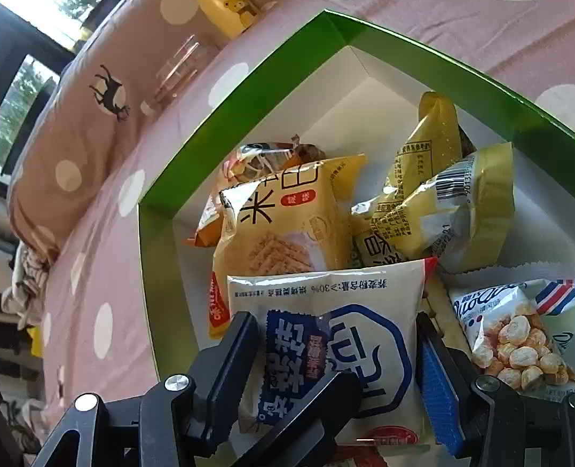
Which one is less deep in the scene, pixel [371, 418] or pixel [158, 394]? pixel [158, 394]
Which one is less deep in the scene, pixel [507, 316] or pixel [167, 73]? pixel [507, 316]
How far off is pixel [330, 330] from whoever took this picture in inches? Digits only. 4.3
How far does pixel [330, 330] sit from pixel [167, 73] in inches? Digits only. 20.8
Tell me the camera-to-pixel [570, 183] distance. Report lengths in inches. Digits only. 3.4
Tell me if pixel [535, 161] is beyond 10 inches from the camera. no
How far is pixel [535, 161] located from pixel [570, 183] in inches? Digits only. 0.8
